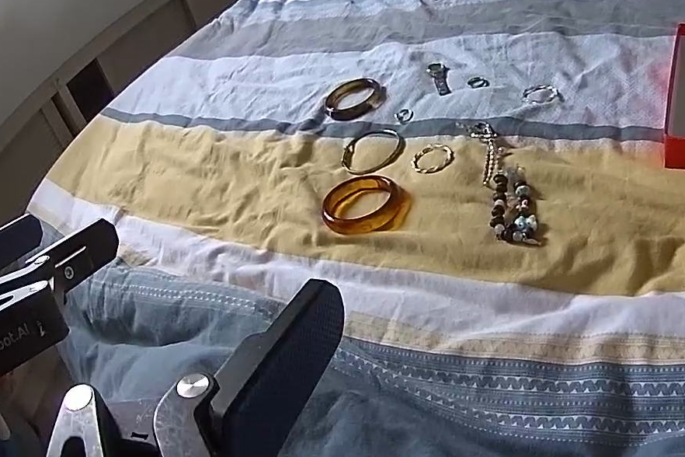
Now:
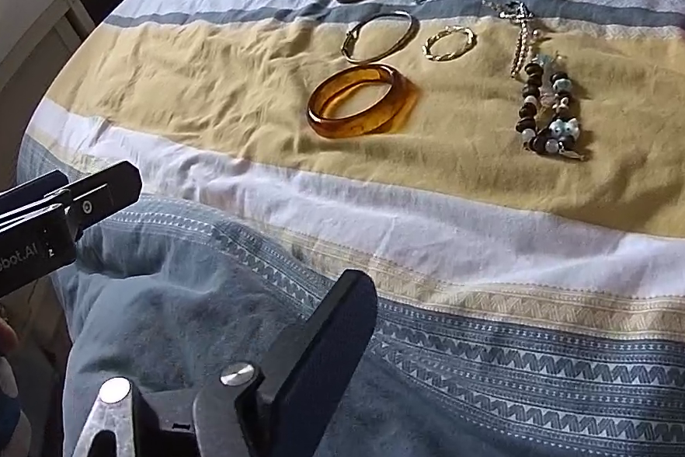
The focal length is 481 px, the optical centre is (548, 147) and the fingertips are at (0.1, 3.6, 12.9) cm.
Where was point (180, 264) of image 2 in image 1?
[223, 331]
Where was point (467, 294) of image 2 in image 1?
[463, 341]
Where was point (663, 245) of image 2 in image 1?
[601, 300]
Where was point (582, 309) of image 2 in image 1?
[546, 346]
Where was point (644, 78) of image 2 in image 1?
[583, 182]
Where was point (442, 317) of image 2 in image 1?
[446, 358]
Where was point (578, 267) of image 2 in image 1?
[541, 320]
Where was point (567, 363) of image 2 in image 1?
[537, 382]
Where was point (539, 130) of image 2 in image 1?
[507, 225]
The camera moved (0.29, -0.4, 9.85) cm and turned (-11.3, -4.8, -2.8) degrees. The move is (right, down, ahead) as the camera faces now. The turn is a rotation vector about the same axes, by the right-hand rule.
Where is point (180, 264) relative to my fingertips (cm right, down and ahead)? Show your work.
Match in image 1: (223, 331)
Lens distortion: too large to triangulate
Depth: about 22.1 cm
Right of the camera: about -22.3 cm
Down from the camera: about 7.1 cm
Offset = (right, down, depth) - fingertips = (-22.3, 7.1, 22.1) - (0.1, 3.6, 12.9) = (-22.4, 3.5, 9.2) cm
Between the fingers? no
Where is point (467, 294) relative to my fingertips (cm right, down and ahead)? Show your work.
Match in image 1: (463, 341)
Lens distortion: too large to triangulate
Depth: about 21.3 cm
Right of the camera: about -3.8 cm
Down from the camera: about 6.8 cm
Offset = (right, down, depth) - fingertips = (-3.8, 6.8, 21.3) - (0.1, 3.6, 12.9) = (-3.9, 3.2, 8.4) cm
Between the fingers? no
